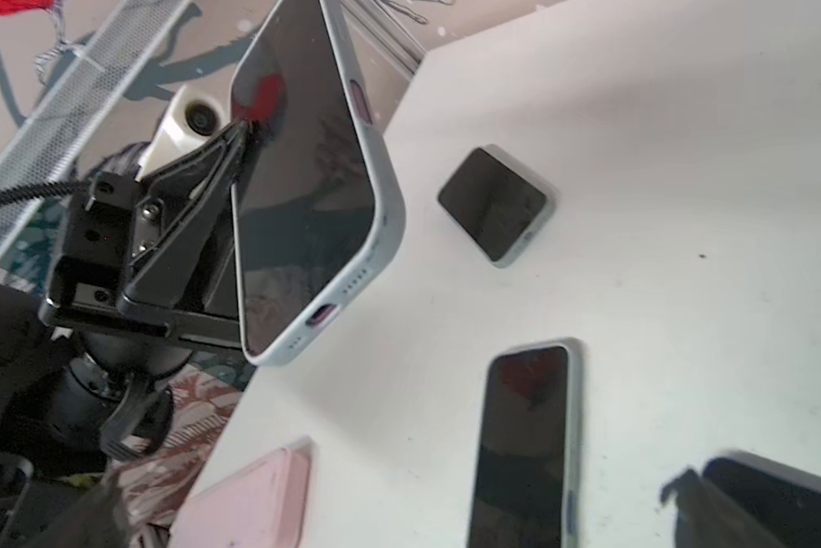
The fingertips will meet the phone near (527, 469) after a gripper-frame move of 3.1 inches right, 8.2 inches down and 6.9 inches forward.
